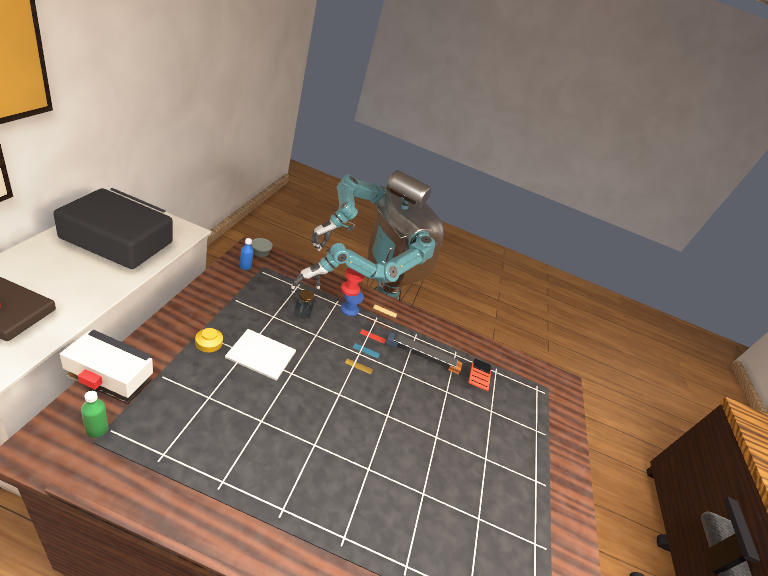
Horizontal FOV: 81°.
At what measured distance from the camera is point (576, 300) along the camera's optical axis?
4.524m

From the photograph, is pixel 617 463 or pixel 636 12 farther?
pixel 636 12

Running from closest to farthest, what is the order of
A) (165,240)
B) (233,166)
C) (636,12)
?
(165,240)
(233,166)
(636,12)

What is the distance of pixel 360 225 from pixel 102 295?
284.5 cm

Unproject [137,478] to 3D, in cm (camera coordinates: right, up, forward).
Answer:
(-72.5, -56.1, 133.2)

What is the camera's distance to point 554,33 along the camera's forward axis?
5.381 metres

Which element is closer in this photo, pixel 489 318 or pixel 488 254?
pixel 489 318

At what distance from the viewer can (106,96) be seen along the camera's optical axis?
2097mm

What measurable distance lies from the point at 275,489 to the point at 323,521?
17.8cm

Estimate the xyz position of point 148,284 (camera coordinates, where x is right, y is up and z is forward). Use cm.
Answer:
(-104.1, 1.5, 200.0)

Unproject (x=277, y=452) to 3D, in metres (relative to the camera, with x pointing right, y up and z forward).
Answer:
(-0.355, -0.548, 1.509)

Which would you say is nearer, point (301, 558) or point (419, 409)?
point (301, 558)

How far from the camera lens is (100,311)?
1.756 metres

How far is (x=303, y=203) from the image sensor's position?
4449mm

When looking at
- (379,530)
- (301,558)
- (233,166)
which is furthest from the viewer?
(233,166)

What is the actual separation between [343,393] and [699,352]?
421.2 centimetres

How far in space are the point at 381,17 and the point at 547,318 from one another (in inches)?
172.18

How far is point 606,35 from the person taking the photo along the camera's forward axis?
525.3 centimetres

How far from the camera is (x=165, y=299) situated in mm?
2194

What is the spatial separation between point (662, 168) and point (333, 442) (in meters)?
6.051

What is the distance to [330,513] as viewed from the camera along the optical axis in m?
1.407

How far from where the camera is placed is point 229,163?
3449 millimetres

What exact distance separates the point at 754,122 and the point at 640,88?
1350 millimetres
